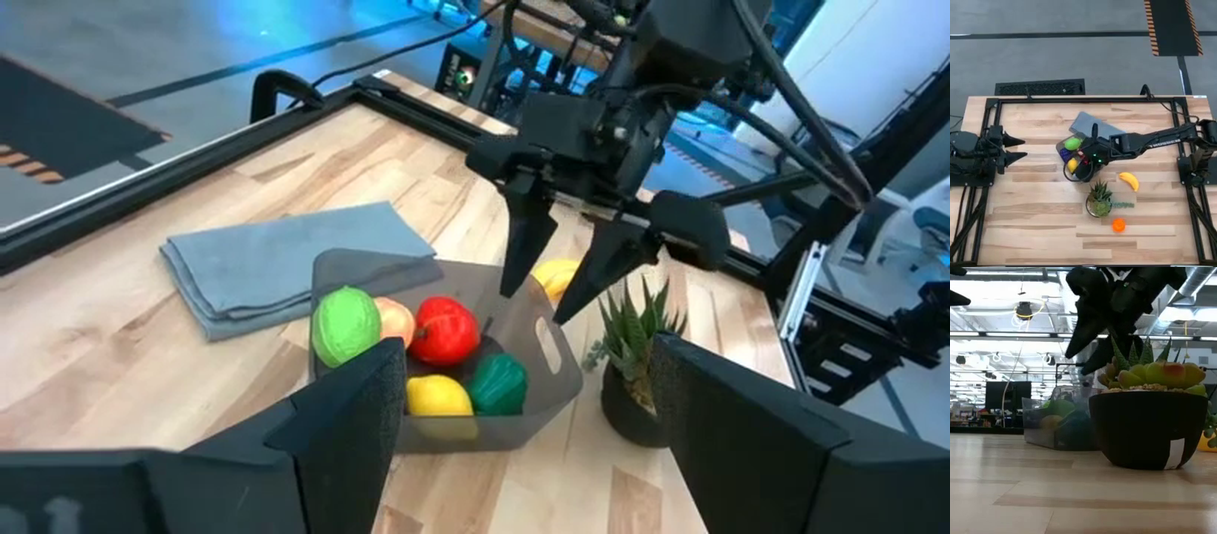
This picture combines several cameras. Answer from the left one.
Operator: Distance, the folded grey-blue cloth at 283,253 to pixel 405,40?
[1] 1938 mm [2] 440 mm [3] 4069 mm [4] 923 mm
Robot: 3
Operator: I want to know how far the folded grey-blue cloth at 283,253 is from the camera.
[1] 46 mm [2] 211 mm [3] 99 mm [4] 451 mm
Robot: 4
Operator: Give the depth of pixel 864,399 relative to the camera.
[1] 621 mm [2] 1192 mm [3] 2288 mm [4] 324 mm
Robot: 3
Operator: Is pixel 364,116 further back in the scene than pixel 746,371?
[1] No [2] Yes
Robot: 2
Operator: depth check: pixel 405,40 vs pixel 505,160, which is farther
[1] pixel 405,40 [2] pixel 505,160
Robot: 1
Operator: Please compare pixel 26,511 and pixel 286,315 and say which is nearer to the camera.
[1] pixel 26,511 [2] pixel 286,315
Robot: 1
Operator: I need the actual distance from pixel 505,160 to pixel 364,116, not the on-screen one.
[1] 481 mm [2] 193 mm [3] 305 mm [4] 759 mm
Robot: 1
